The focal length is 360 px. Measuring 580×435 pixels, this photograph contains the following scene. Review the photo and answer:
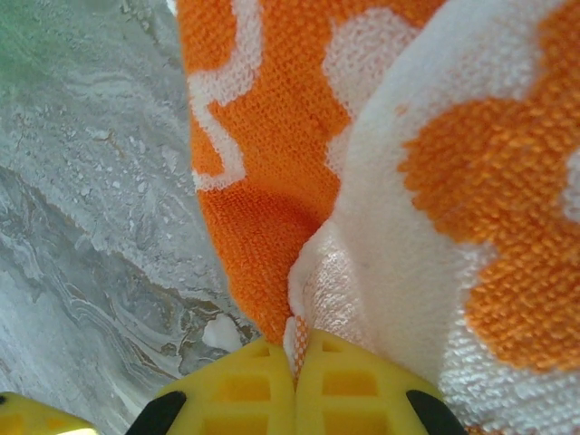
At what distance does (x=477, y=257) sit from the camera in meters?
0.067

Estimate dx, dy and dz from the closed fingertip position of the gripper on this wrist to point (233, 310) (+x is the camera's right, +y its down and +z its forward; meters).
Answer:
(-0.024, 0.001, 0.047)

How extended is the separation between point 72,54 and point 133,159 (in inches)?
2.25

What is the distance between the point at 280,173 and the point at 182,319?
3.67 inches

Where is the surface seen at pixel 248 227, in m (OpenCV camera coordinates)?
(-0.011, 0.003, 0.095)

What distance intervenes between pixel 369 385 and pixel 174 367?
120mm

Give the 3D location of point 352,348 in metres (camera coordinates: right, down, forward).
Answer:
(0.014, 0.030, 0.081)

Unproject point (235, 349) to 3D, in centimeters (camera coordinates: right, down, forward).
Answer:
(-2.3, 5.3, 14.3)

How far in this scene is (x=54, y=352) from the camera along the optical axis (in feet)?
0.663

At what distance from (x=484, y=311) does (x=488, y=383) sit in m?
0.016

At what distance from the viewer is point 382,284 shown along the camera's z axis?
3.17 inches

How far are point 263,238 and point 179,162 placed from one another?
6.6 cm

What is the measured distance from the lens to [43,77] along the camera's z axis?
0.550 feet

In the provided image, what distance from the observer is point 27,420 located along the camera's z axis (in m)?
0.134

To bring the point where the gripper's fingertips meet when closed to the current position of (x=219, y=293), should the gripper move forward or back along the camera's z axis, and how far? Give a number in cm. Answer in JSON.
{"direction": "forward", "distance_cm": 4.8}

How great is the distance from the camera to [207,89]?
90 millimetres

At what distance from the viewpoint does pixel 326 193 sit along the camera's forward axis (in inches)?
3.54

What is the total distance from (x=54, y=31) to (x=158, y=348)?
0.152m

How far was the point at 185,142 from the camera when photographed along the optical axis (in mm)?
137

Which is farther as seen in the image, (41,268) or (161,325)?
(41,268)

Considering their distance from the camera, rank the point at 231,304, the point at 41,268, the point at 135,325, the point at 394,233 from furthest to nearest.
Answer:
the point at 41,268, the point at 135,325, the point at 231,304, the point at 394,233

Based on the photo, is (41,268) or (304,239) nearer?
(304,239)

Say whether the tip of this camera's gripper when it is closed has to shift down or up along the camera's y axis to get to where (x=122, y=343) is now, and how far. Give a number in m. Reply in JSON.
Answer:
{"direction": "down", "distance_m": 0.026}

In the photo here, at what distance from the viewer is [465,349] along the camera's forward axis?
71 millimetres

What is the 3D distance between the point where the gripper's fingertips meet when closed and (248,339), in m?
0.050

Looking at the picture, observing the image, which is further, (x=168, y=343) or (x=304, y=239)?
(x=168, y=343)

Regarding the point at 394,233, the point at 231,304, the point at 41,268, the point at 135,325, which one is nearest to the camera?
the point at 394,233
